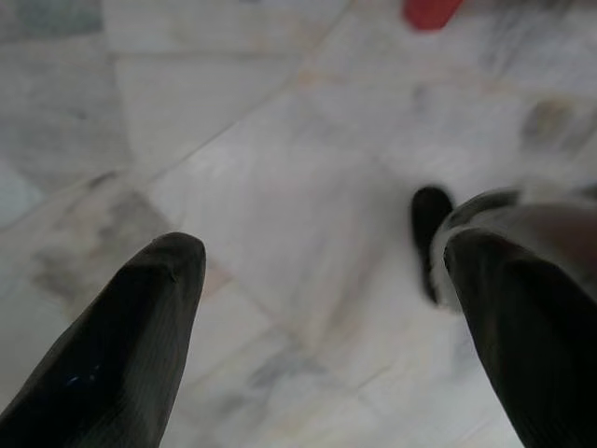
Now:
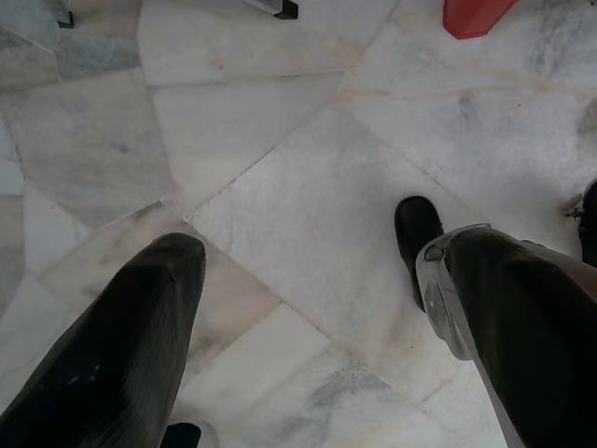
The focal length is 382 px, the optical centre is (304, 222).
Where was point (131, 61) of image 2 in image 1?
[93, 25]
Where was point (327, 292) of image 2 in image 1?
[274, 273]
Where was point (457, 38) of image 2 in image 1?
[414, 31]
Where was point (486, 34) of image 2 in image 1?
[441, 28]
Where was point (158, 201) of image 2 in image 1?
[113, 170]
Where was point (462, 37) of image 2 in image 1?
[418, 30]
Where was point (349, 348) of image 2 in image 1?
[292, 330]
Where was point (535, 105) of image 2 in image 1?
[487, 102]
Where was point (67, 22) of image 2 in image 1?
out of view
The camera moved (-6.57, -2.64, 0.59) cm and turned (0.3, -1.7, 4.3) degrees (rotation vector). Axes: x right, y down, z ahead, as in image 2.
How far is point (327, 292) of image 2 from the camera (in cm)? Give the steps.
In image 1: (274, 273)
Lens distortion: small
With the camera's turn undone = (274, 273) rotated by (-0.3, 1.7, -4.3) degrees = (289, 277)
Shift in x = 289 - 327 = -38 px
Pixels from centre = 289 - 304 = -15 px
Depth = (focal length * move right - pixels from centre * move ahead) / shift = (382 * (-6.57) - (-15) * 0.59) / (-38) = (-2509.74 - (-8.85)) / (-38) = -2500.89 / (-38) = 65.8 cm
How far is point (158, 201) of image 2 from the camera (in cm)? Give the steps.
In image 1: (113, 170)
Lens distortion: small
With the camera's turn undone = (113, 170) rotated by (-0.3, 1.7, -4.3) degrees = (124, 187)
Shift in x = 124 - 158 = -34 px
Pixels from centre = 124 - 304 = -180 px
Depth = (focal length * move right - pixels from centre * move ahead) / shift = (382 * (-6.57) - (-180) * 0.59) / (-34) = (-2509.74 - (-106.2)) / (-34) = -2403.54 / (-34) = 70.7 cm
